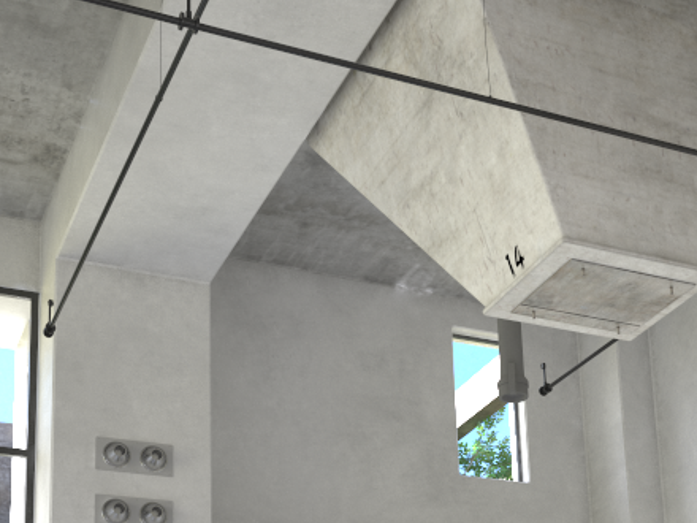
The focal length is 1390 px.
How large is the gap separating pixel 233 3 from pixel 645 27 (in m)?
2.79

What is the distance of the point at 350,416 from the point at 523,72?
611cm

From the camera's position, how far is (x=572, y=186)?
9072 mm

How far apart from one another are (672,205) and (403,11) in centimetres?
236

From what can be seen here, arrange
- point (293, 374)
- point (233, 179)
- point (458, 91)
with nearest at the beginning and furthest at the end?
point (458, 91) → point (233, 179) → point (293, 374)

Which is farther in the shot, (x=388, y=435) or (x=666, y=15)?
(x=388, y=435)

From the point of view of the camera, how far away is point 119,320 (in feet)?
43.6

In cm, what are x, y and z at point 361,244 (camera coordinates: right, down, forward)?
(14, -16, 1474)

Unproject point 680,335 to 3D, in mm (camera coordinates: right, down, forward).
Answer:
(3573, 736, 15033)

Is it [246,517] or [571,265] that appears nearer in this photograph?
[571,265]

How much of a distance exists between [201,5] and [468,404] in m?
33.1

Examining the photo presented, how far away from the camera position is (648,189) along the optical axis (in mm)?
9322

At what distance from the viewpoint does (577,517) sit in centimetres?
1515

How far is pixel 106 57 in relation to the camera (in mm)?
11979

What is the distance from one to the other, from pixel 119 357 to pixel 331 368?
255cm

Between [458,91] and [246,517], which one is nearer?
[458,91]

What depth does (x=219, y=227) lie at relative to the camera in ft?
42.2

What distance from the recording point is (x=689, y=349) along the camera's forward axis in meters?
14.8

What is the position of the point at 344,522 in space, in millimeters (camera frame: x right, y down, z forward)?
(-74, 2592, 14075)

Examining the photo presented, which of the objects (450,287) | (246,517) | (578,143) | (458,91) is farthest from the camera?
(450,287)

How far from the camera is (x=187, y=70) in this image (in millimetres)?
10855

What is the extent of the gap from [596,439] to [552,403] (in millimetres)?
665

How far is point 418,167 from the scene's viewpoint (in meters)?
10.3
